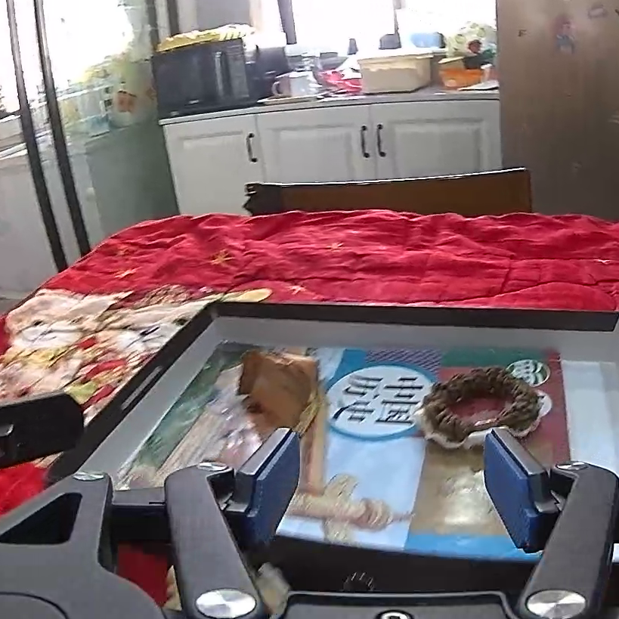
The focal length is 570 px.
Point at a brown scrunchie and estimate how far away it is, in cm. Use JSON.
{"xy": [441, 422], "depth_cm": 31.5}
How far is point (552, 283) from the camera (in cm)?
50.7
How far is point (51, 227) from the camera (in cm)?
175.4
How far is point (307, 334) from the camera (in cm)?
42.9
